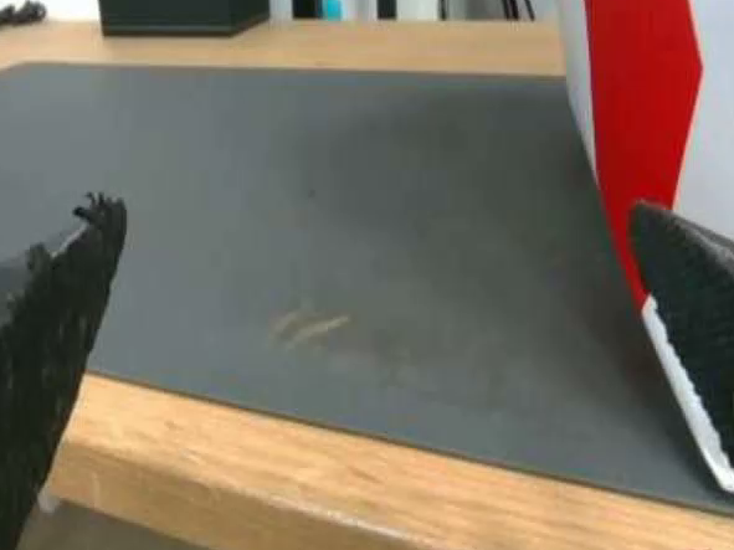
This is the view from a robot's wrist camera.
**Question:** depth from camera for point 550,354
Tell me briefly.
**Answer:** 240 millimeters or so.

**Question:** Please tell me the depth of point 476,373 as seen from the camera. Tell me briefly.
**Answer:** Around 233 millimeters.

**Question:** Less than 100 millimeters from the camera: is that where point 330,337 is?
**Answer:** no

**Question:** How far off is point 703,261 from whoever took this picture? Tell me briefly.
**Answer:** Roughly 103 millimeters.

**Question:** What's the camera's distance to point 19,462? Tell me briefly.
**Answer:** Around 82 millimeters.

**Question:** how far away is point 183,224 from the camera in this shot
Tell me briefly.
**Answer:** It's 333 millimeters away.

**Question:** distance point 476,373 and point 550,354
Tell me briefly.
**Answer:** About 31 millimeters apart.

